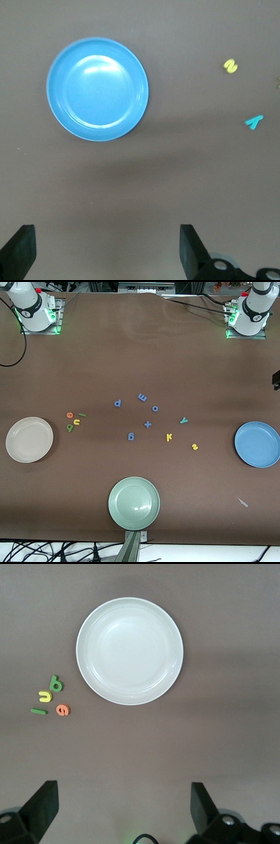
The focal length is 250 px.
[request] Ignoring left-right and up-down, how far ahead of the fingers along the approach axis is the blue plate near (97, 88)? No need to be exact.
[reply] Approx. 34 centimetres.
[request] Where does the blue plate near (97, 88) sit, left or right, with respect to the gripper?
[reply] Left.
